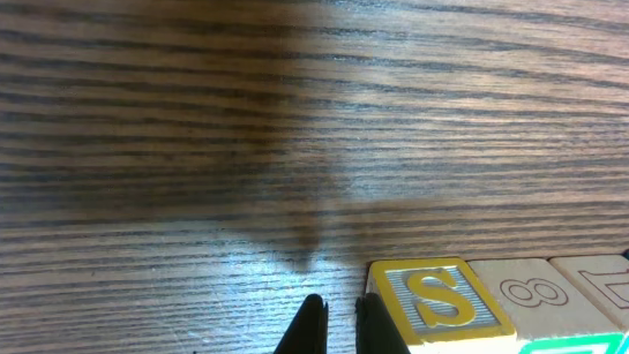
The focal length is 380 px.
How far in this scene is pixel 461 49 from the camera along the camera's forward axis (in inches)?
3.27

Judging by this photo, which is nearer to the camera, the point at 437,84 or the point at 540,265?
the point at 437,84

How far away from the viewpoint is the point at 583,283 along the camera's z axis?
102 millimetres

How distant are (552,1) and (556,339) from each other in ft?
0.26

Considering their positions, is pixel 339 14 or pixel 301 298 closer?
pixel 339 14

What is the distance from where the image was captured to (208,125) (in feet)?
0.28

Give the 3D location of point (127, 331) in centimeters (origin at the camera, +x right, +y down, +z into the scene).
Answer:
(-5.2, 4.3, 10.6)

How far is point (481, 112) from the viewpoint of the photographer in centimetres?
9.0

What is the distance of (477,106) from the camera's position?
90 mm

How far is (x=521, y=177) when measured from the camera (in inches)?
3.95

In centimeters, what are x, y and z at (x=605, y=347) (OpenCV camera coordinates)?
(7.3, 4.3, 8.8)

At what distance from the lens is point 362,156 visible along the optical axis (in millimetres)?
92

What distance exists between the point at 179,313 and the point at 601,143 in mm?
127

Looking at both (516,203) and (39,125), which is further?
(516,203)

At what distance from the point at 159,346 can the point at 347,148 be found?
7.9 cm

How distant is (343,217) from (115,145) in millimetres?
56

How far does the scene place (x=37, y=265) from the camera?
0.09 meters

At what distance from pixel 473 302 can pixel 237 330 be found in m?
0.07

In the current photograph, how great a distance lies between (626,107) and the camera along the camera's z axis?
0.10m

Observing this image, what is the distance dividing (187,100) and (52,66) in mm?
25

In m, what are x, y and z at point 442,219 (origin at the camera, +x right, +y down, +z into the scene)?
(0.036, 0.012, 0.103)
